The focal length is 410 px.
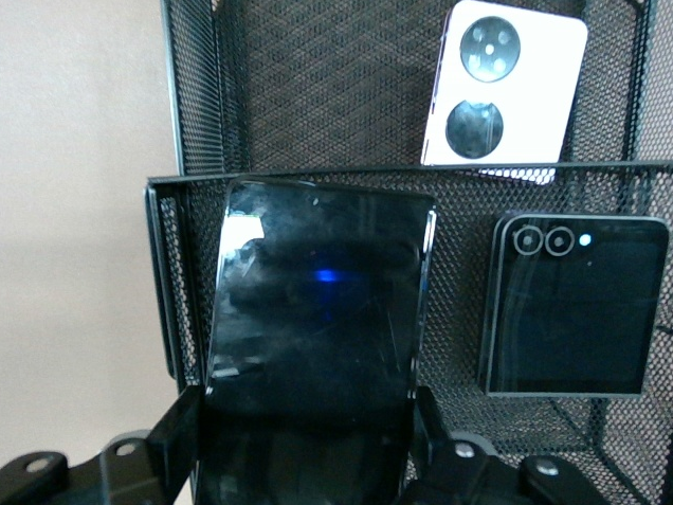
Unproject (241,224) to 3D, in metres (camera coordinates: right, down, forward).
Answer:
(-0.031, -0.009, 0.135)

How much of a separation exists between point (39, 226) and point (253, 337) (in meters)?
0.26

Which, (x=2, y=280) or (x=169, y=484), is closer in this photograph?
(x=169, y=484)

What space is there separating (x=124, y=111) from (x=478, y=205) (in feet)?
0.83

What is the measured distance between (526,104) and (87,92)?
28.7cm

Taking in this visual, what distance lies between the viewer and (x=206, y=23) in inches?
8.37

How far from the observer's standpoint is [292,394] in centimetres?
13.7

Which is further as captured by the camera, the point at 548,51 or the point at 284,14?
the point at 284,14

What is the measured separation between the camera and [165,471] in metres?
0.11

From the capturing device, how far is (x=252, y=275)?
0.446ft

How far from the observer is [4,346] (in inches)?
12.66

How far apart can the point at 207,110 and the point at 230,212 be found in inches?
3.97

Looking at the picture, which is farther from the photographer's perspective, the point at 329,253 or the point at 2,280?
the point at 2,280

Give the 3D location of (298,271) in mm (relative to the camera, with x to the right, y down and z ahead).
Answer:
(-12, 6, 136)

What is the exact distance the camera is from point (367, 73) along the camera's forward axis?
0.943ft

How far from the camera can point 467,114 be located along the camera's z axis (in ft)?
0.70

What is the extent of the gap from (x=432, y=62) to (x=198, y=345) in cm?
24.2

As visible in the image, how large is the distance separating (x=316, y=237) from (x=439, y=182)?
6.7cm

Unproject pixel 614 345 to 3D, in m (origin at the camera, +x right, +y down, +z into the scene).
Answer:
(0.123, 0.041, 0.179)

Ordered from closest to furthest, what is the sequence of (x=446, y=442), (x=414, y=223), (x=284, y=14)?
(x=446, y=442), (x=414, y=223), (x=284, y=14)

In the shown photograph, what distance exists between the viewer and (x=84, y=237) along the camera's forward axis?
0.31 metres

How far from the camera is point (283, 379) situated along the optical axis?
13.7 centimetres

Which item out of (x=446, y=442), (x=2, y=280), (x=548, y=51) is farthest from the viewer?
(x=2, y=280)
